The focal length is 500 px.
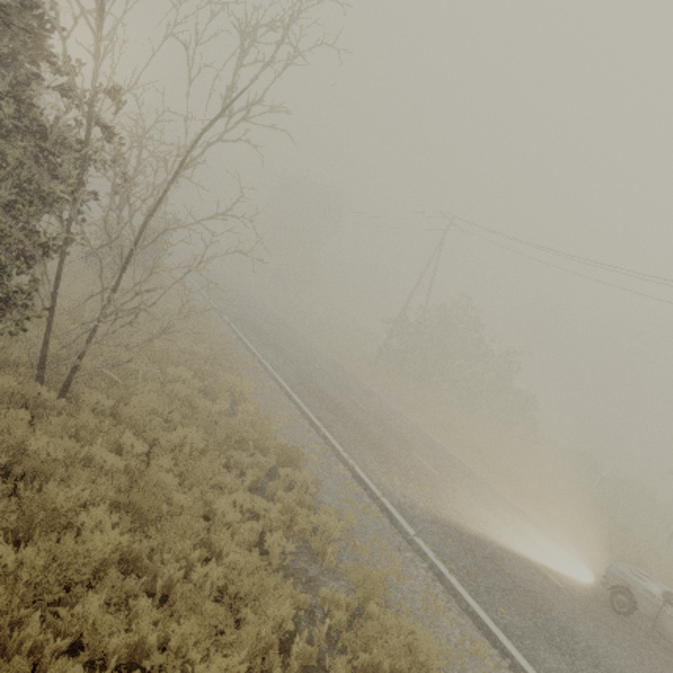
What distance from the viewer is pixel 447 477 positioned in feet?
53.6

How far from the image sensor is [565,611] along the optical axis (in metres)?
10.7

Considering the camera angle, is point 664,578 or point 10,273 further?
point 664,578

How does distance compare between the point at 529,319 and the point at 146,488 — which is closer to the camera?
the point at 146,488

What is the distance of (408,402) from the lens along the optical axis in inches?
1104

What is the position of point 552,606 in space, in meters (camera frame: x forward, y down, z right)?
(10.61, 5.59, 4.56)

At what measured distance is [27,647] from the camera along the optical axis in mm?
5121

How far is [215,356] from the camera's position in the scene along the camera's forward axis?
1778 centimetres

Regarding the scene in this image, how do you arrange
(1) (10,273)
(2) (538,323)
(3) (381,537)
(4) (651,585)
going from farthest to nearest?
1. (2) (538,323)
2. (4) (651,585)
3. (3) (381,537)
4. (1) (10,273)

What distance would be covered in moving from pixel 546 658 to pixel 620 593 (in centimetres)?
437

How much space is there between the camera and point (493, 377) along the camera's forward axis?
31381mm

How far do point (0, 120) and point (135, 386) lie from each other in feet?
20.9

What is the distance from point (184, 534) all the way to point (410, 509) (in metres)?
6.44

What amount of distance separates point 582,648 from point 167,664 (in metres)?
7.67

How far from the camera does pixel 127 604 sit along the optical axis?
6567 millimetres

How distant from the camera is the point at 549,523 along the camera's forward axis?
17569 mm

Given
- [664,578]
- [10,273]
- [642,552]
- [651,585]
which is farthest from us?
[642,552]

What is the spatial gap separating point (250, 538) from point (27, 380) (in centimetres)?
498

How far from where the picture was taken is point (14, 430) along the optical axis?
784 cm

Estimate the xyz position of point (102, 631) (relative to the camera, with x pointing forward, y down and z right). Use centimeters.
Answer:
(561, 299, -235)

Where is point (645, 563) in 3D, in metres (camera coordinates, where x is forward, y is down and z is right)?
(15.76, 7.17, 9.84)

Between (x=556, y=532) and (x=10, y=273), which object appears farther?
(x=556, y=532)
